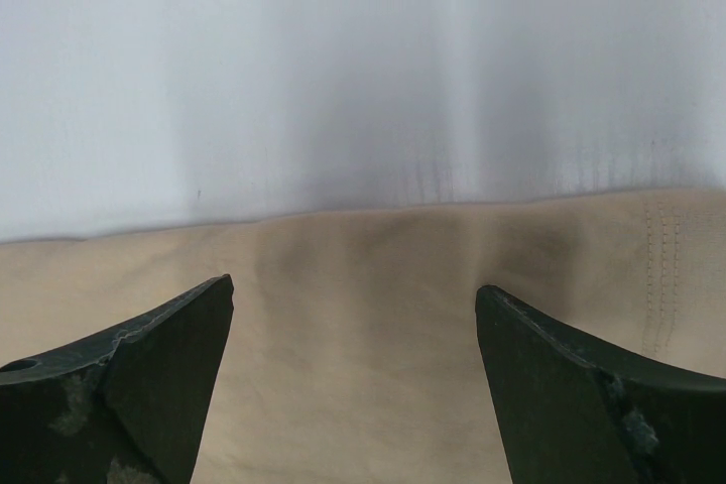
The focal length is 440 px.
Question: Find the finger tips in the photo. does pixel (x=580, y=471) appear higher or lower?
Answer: Lower.

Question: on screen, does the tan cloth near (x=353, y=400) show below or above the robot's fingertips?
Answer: Below.

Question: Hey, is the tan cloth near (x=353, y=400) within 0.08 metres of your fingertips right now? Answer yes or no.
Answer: Yes.

